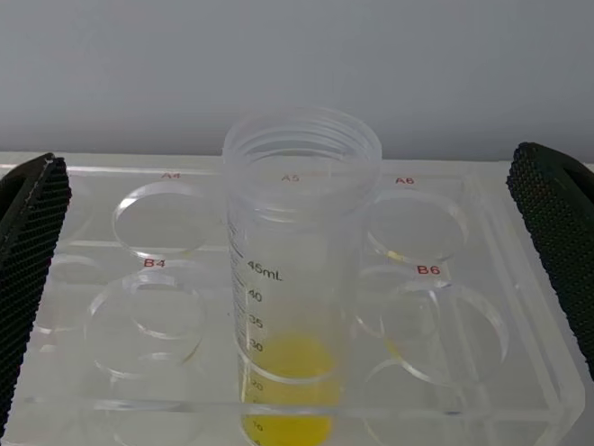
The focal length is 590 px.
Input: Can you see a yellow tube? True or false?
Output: true
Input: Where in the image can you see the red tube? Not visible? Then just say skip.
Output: skip
